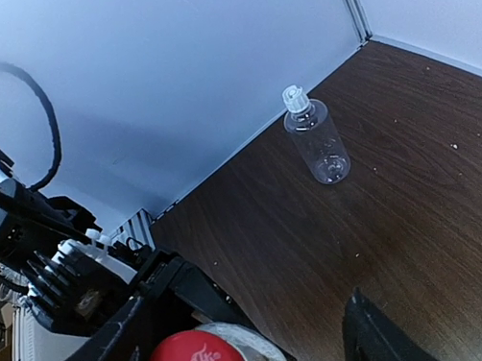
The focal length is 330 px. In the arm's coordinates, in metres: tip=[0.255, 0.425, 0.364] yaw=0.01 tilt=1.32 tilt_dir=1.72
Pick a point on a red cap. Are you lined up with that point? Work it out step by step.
Red cap: pixel (193, 350)
Where the gripper would land if it went straight down: below the image
Error right in the image ≈ -0.012 m
Error up in the image ≈ -0.013 m (measured parallel to the ground, though from here the point appears above the landing spot)
Image right, in the arm's axes = (cos(yaw), sin(yaw)) = (cos(0.01), sin(0.01)) = (1.000, 0.010)
Image up, in the arm's axes = (-sin(yaw), cos(yaw)) = (-0.010, 1.000)
Move = error right * image right + error up * image up = -0.012 * (1.000, 0.010) + (-0.013) * (-0.010, 1.000) = (-0.012, -0.013) m
Goal = tip + move = (0.255, 0.425) + (-0.012, -0.013) = (0.243, 0.412) m
Length of the move = sqrt((-0.012)^2 + (-0.013)^2) = 0.018 m
Lined up (within 0.02 m)? 0.018 < 0.02, so yes
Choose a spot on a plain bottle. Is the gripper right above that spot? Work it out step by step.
Plain bottle: pixel (308, 124)
Where the gripper would land if it went straight down: below the image
Error right in the image ≈ -0.004 m
Error up in the image ≈ 0.327 m
Image right, in the arm's axes = (cos(yaw), sin(yaw)) = (cos(0.01), sin(0.01)) = (1.000, 0.010)
Image up, in the arm's axes = (-sin(yaw), cos(yaw)) = (-0.010, 1.000)
Move = error right * image right + error up * image up = -0.004 * (1.000, 0.010) + 0.327 * (-0.010, 1.000) = (-0.007, 0.327) m
Goal = tip + move = (0.255, 0.425) + (-0.007, 0.327) = (0.248, 0.752) m
Length of the move = sqrt((-0.007)^2 + 0.327^2) = 0.327 m
Lined up (within 0.02 m)? 0.327 >= 0.02, so no
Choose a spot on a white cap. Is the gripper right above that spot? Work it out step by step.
White cap: pixel (296, 100)
Where the gripper would land if it went straight down: below the image
Error right in the image ≈ -0.005 m
Error up in the image ≈ 0.336 m
Image right, in the arm's axes = (cos(yaw), sin(yaw)) = (cos(0.01), sin(0.01)) = (1.000, 0.010)
Image up, in the arm's axes = (-sin(yaw), cos(yaw)) = (-0.010, 1.000)
Move = error right * image right + error up * image up = -0.005 * (1.000, 0.010) + 0.336 * (-0.010, 1.000) = (-0.008, 0.336) m
Goal = tip + move = (0.255, 0.425) + (-0.008, 0.336) = (0.247, 0.761) m
Length of the move = sqrt((-0.008)^2 + 0.336^2) = 0.336 m
Lined up (within 0.02 m)? 0.336 >= 0.02, so no
